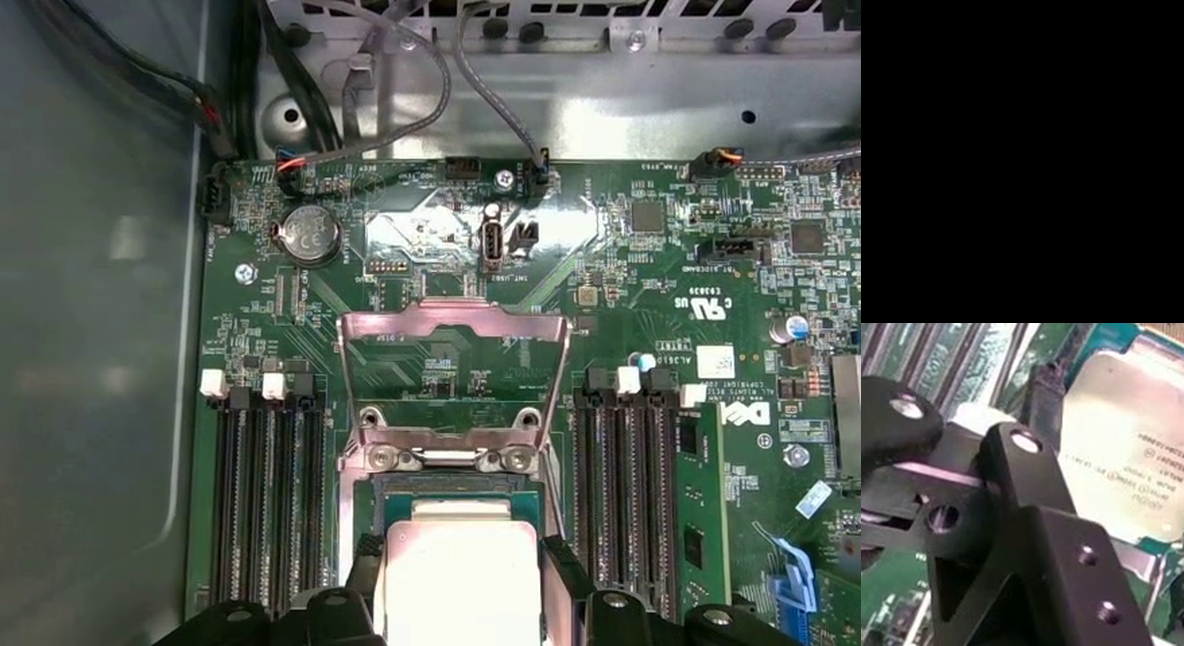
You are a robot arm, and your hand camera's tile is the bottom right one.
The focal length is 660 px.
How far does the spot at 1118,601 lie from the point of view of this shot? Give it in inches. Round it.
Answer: Roughly 3 inches
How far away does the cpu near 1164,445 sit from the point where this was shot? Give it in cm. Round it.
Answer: Roughly 14 centimetres
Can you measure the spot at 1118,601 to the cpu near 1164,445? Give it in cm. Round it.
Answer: Roughly 7 centimetres
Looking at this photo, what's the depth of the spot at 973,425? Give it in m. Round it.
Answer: Roughly 0.12 metres
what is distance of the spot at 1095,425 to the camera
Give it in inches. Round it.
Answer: Roughly 6 inches
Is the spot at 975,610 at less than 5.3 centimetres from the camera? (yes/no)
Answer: No
